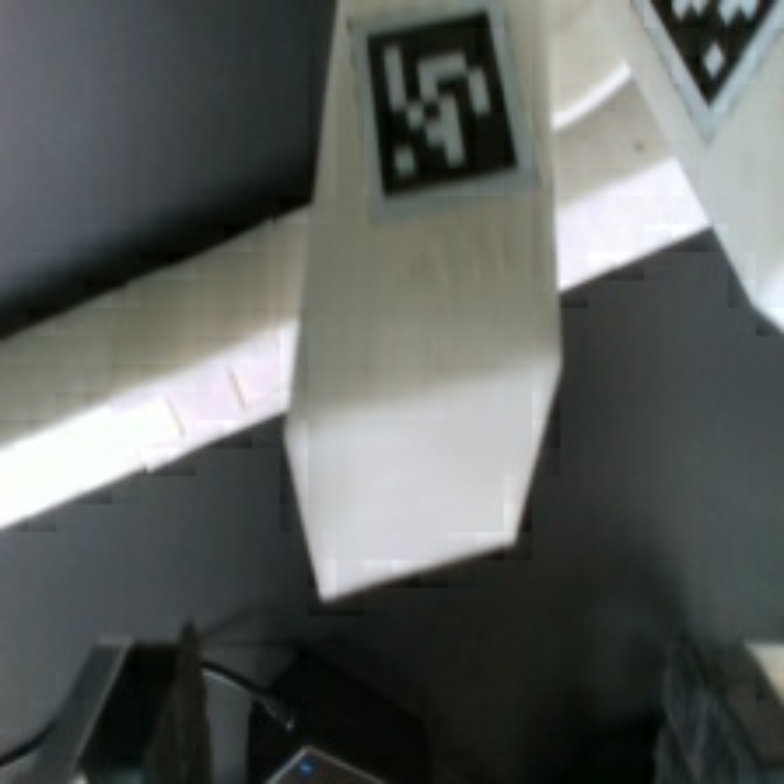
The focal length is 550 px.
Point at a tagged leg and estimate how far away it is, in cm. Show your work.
Location: (428, 316)
Edges: (306, 285), (559, 316)
Apparent size = sqrt((559 - 306)^2 + (316 - 285)^2) = 255 px
True size ≈ 3.4 cm
Depth = focal length * true size / apparent size = 550 * 3.4 / 255 = 7.3 cm
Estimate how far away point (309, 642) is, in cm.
31.1
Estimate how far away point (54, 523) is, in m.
0.23
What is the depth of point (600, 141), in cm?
16.7
